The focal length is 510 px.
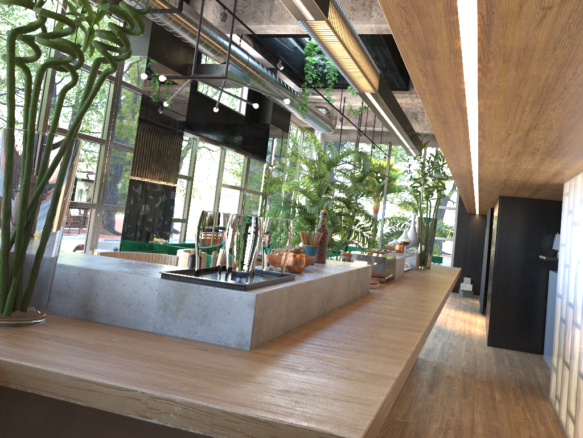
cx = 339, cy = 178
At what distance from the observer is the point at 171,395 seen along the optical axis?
97 cm

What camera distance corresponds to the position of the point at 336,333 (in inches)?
66.3

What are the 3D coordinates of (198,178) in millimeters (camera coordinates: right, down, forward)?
(-2421, 5, 8660)

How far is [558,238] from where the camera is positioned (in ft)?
20.4

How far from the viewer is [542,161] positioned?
372 cm

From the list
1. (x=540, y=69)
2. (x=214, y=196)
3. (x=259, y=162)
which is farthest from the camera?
(x=259, y=162)

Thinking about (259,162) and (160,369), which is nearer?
(160,369)

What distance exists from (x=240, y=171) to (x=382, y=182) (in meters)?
4.90

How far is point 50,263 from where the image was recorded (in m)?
1.38

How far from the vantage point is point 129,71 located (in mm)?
6510

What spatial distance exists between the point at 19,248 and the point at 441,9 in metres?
1.29

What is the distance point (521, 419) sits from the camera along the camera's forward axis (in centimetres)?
409

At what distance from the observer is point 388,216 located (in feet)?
45.0

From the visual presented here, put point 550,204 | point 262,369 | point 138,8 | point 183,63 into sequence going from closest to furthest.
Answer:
point 262,369, point 138,8, point 550,204, point 183,63

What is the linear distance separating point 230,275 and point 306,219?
8701 millimetres

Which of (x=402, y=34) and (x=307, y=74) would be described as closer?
(x=402, y=34)

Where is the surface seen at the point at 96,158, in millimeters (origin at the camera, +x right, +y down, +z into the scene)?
(-3057, -254, 6353)

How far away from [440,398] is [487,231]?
5815 millimetres

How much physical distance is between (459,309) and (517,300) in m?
3.32

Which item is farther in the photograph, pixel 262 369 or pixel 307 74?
pixel 307 74

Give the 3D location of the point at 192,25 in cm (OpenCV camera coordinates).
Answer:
(-181, -187, 620)

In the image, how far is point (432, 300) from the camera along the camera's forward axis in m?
2.76

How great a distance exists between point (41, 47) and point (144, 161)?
5.79 ft
